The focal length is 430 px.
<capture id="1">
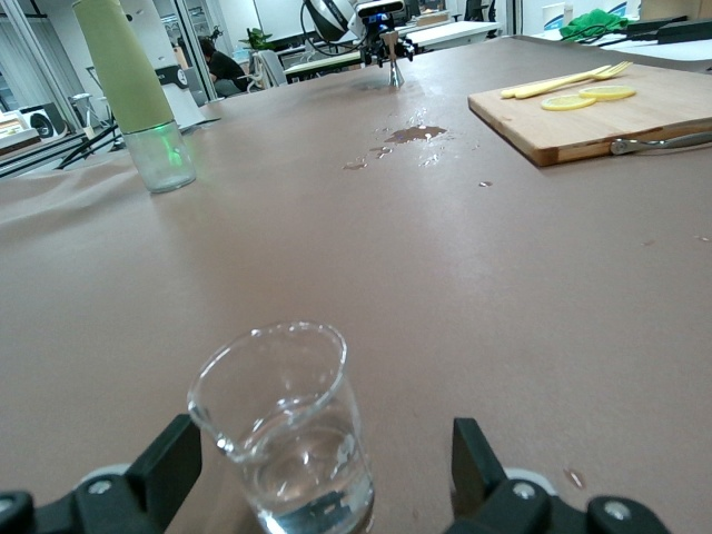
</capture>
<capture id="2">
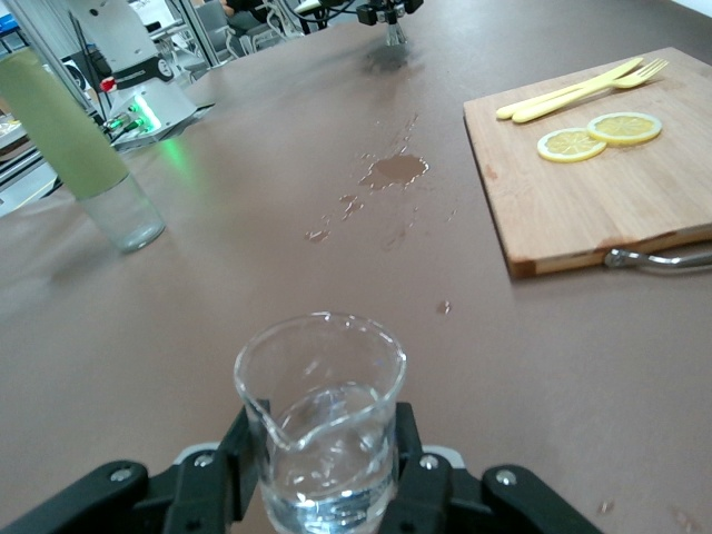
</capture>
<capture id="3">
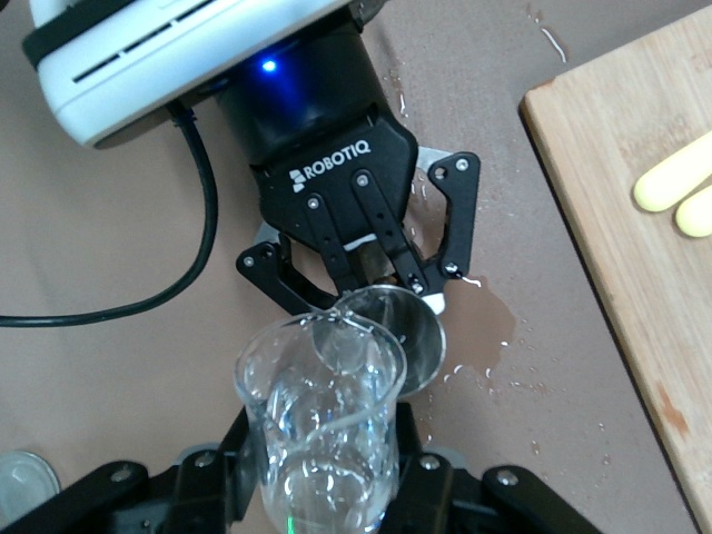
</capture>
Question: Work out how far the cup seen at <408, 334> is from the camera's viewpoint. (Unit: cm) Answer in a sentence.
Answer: The camera sees the cup seen at <408, 334> at a depth of 16.9 cm.

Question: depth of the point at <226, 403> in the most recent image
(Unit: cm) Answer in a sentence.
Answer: The photo places the point at <226, 403> in the most recent image at a depth of 30.2 cm.

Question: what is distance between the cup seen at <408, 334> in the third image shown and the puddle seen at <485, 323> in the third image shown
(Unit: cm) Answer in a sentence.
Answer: The vector from the cup seen at <408, 334> in the third image shown to the puddle seen at <485, 323> in the third image shown has a length of 11.7 cm.

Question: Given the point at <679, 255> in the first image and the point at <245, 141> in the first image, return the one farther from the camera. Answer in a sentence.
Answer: Between the point at <679, 255> in the first image and the point at <245, 141> in the first image, the greater distance from the camera belongs to the point at <245, 141> in the first image.

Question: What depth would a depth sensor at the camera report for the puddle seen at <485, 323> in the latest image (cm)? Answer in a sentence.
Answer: The camera depth at the puddle seen at <485, 323> in the latest image is 27.0 cm.

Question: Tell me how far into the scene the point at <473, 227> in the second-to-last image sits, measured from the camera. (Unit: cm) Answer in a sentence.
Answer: From the lens, the point at <473, 227> in the second-to-last image is about 37.3 cm away.

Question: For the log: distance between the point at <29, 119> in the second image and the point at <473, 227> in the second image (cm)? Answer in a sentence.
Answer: The vector from the point at <29, 119> in the second image to the point at <473, 227> in the second image has a length of 47.5 cm.

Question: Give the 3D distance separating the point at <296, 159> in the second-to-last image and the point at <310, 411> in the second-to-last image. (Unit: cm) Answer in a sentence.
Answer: Measured in 3D, the distance from the point at <296, 159> in the second-to-last image to the point at <310, 411> in the second-to-last image is 49.9 cm.

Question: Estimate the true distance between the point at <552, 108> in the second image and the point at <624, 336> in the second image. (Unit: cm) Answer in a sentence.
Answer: As the crow flies, the point at <552, 108> in the second image to the point at <624, 336> in the second image is 28.9 cm.

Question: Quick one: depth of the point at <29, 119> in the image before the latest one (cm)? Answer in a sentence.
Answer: The camera sees the point at <29, 119> in the image before the latest one at a depth of 45.6 cm.

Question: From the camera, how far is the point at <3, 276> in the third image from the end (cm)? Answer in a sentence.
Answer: The camera sees the point at <3, 276> in the third image from the end at a depth of 42.5 cm.

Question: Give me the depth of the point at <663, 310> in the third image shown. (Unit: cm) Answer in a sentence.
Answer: The depth of the point at <663, 310> in the third image shown is 23.5 cm.

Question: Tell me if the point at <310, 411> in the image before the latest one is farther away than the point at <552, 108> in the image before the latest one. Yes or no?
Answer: no

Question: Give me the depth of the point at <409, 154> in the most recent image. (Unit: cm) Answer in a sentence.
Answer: The camera is separated from the point at <409, 154> in the most recent image by 15.7 cm.

